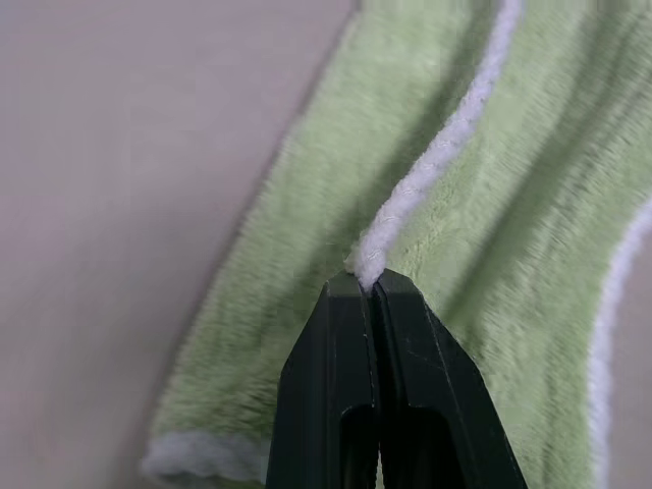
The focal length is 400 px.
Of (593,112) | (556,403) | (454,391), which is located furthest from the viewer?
(593,112)

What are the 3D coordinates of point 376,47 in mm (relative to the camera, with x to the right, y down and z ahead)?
(21, -83, 166)

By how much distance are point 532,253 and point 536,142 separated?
0.05 m

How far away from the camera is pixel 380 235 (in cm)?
9.2

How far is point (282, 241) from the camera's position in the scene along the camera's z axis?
129mm

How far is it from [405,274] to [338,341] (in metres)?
0.05

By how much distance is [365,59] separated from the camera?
0.16m

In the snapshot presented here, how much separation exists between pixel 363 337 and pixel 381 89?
0.12 m

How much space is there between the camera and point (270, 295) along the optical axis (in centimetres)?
12.0

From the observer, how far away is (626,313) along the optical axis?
113 millimetres

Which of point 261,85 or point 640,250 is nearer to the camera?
point 640,250

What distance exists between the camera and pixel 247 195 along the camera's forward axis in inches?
5.55

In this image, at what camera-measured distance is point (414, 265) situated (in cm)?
11.2

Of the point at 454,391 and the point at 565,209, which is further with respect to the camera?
the point at 565,209

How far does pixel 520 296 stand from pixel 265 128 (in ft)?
0.35

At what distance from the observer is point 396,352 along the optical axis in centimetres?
6.5

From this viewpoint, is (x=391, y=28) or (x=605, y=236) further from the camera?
(x=391, y=28)

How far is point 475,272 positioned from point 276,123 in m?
0.09

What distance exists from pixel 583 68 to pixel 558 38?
0.058 ft

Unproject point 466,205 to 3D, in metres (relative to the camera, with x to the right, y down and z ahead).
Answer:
(0.043, -0.013, 0.122)

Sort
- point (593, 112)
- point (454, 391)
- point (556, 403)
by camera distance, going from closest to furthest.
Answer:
point (454, 391), point (556, 403), point (593, 112)

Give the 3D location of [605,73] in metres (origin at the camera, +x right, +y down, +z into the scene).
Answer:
(0.106, -0.066, 0.151)

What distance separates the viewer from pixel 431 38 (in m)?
0.17
